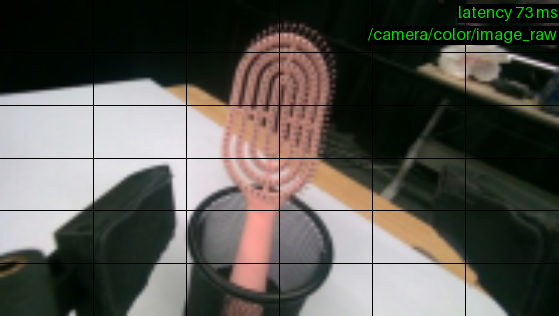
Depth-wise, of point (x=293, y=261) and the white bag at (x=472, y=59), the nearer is point (x=293, y=261).
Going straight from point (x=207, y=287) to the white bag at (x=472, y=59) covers 128 cm.
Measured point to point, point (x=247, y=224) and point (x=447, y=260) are 32 cm apart.
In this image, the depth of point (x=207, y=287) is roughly 16 cm.
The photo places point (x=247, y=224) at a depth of 19 cm.
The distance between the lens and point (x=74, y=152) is 34 cm.
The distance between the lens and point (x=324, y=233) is 19 cm.
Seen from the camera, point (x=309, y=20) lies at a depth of 168 cm.
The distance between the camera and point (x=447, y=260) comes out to 38 cm.
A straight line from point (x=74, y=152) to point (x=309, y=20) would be 162 cm long.
